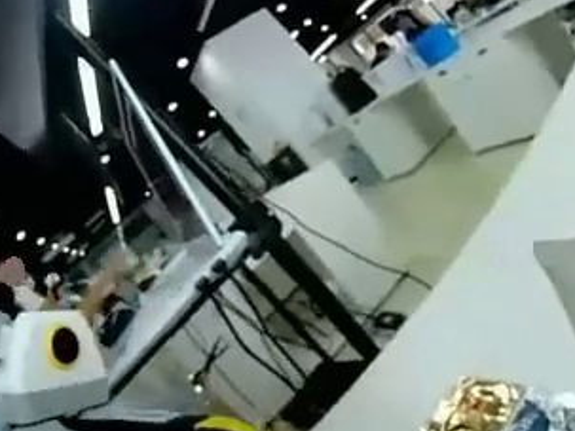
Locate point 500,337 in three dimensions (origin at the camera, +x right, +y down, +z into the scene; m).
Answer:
(0.187, 0.098, 0.302)

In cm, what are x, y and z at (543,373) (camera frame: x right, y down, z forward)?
(19.1, 10.7, 23.4)

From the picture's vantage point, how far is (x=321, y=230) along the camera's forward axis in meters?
2.061

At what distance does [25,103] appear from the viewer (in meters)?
0.593

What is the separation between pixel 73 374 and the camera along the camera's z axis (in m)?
0.200

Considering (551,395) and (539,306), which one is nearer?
(551,395)

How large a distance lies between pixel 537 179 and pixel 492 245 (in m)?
0.138

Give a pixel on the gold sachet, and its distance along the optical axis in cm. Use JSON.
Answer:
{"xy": [473, 412], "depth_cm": 25.2}

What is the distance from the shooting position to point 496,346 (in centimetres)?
29.5

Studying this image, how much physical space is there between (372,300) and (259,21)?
367.2 centimetres

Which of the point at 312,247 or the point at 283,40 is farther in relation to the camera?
the point at 283,40

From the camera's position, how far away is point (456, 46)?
2598 millimetres

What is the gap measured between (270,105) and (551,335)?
4.259 m

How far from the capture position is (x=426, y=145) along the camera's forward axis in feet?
11.775

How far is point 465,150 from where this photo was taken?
3.076m

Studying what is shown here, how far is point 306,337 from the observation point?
1.621m

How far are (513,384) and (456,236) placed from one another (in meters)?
1.985

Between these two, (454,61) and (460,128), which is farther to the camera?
(460,128)
